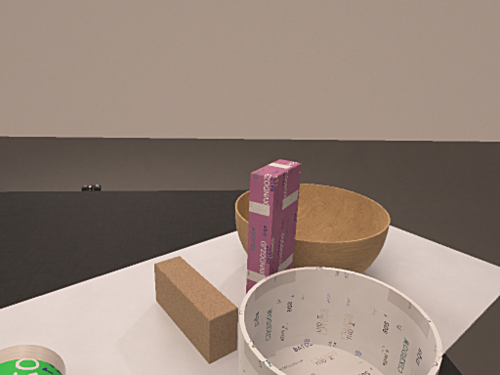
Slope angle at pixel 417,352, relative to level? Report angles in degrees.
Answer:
89 degrees
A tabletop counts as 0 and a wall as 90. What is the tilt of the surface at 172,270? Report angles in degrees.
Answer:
0 degrees
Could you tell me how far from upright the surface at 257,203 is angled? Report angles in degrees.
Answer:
0 degrees
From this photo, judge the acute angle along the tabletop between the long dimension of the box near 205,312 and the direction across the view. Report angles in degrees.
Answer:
53 degrees
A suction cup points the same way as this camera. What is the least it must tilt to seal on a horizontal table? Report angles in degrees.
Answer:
71 degrees
